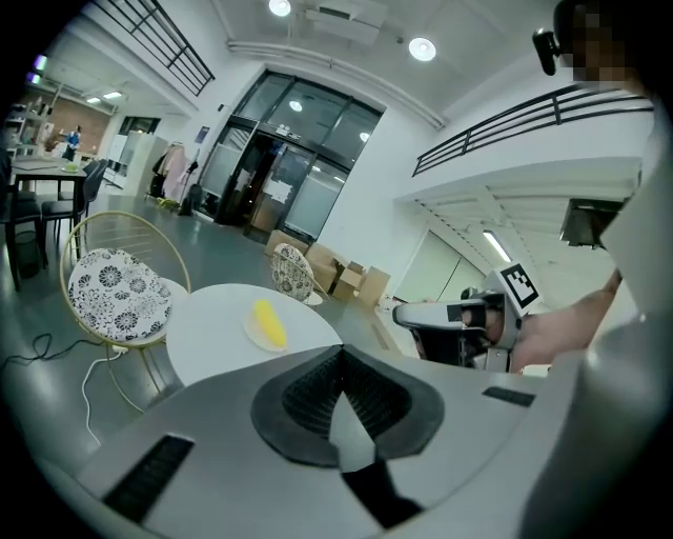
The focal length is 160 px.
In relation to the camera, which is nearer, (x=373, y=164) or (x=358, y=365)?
(x=358, y=365)

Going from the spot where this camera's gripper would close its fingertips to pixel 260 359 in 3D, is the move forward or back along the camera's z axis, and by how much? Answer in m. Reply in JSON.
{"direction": "forward", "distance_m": 0.202}

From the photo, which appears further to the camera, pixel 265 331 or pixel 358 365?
pixel 265 331

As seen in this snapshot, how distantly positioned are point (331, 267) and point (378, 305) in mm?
1775

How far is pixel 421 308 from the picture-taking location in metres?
0.173

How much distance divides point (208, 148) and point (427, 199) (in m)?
5.358

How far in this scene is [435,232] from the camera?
3.863m

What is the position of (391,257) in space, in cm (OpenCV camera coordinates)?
(133.6, -27.8, 391.8)

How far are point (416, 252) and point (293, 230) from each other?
3.192m

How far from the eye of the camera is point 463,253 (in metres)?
4.079

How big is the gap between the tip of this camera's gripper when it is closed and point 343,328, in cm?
226.5

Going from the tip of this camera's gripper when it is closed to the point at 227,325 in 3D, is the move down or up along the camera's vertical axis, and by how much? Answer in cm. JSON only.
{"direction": "down", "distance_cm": 9.4}

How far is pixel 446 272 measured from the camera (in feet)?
13.946

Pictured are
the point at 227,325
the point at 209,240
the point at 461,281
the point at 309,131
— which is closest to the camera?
the point at 227,325

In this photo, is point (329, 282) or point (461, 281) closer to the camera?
point (329, 282)

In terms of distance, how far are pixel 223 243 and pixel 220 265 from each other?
2.968 feet

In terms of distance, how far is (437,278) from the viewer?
4.268m

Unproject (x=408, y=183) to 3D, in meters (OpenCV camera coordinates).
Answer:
(1.585, -1.934, 3.216)

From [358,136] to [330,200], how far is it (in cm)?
182.5

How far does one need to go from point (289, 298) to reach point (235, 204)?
413.4cm

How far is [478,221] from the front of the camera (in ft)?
8.139

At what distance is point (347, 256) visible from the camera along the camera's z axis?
3.795 meters

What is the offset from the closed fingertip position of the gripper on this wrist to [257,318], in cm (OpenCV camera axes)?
(-24.0, 8.9, 30.2)

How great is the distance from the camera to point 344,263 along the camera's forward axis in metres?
3.190

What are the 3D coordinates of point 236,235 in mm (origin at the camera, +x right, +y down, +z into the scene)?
(-2416, -777, 3319)

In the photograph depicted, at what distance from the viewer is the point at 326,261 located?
119.06 inches

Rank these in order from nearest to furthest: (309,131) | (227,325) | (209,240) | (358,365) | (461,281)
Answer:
(358,365) → (227,325) → (209,240) → (309,131) → (461,281)
